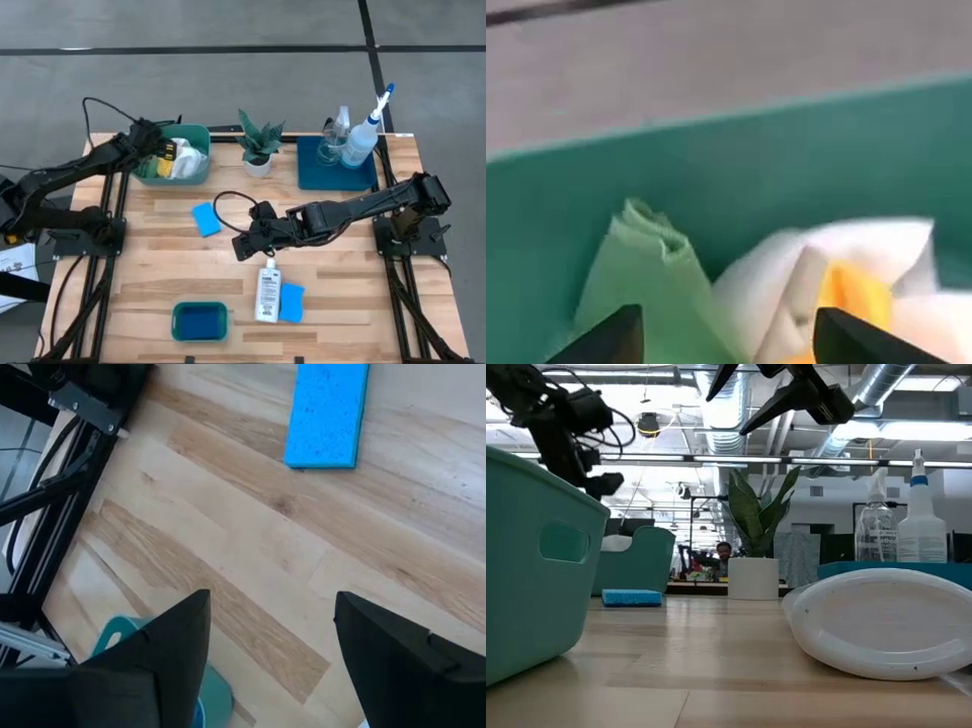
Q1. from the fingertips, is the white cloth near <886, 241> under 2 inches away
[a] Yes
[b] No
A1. [b] No

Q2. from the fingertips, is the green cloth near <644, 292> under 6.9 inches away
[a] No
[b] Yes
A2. [b] Yes

